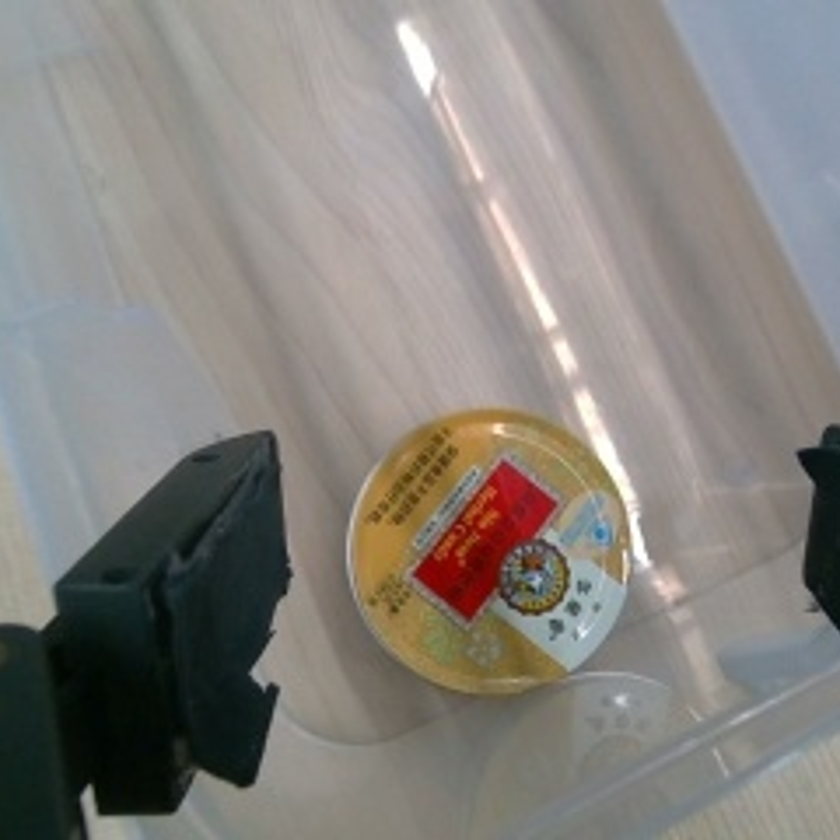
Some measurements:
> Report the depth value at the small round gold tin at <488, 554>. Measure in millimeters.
185 mm
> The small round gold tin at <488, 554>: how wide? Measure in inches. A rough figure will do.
3 in
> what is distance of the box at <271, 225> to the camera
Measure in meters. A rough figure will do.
0.22 m
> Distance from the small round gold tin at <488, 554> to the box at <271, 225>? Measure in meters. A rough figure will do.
0.11 m
